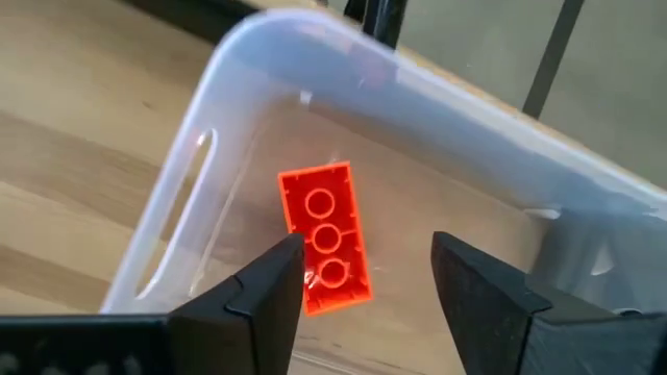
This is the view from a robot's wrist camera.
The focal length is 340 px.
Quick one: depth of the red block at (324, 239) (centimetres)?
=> 15.2 cm
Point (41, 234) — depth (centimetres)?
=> 15.5 cm
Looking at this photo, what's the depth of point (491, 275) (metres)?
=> 0.075 m
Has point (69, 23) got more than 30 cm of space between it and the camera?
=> Nope
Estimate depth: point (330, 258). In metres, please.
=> 0.152 m
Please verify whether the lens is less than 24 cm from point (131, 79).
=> Yep
